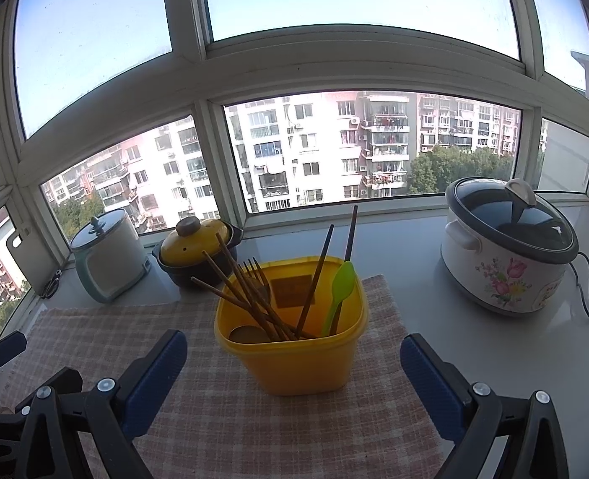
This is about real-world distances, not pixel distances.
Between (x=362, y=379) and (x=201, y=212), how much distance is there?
21.50 inches

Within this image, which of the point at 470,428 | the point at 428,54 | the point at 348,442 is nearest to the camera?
the point at 470,428

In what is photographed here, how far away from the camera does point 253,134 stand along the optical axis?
0.539m

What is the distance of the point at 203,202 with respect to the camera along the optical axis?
0.627 metres

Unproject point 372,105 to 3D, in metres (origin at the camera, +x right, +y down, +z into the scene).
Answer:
(0.175, -0.305, 0.507)

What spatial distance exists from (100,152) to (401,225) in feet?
2.609

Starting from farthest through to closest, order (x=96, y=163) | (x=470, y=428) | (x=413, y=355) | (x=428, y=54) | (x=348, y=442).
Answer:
(x=96, y=163), (x=428, y=54), (x=348, y=442), (x=413, y=355), (x=470, y=428)

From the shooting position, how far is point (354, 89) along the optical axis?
476 millimetres

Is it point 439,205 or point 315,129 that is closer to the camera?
point 315,129

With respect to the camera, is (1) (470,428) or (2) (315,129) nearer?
(1) (470,428)

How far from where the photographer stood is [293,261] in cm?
29.1

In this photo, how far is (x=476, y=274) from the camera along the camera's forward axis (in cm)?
31.6

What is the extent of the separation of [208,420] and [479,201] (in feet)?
1.796

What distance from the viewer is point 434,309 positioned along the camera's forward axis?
36.2cm

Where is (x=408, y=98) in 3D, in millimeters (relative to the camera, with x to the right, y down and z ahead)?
(264, -331, 494)

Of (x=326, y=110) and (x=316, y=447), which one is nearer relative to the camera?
(x=316, y=447)

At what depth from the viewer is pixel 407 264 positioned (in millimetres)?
461

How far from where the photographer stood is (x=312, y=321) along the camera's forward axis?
1.102 ft

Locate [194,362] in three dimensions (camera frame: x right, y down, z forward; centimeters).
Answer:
(-15.2, 18.4, 33.7)

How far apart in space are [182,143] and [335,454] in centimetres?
64.5

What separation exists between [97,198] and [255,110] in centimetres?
52.0

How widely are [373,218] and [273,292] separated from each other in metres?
0.394

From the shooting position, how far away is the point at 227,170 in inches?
21.39
